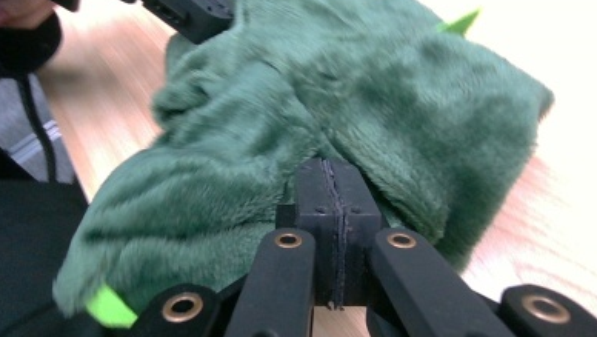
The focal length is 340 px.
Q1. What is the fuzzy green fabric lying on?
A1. A light wood-look surface

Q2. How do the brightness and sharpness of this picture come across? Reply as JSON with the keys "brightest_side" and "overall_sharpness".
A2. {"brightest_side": "right", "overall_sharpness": "slightly soft"}

Q3. So how far away from us is point <206, 210> in this picture? Report lengths in m. Number only.
A3. 0.118

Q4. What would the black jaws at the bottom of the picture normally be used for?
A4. They are used to grip and pick up objects.

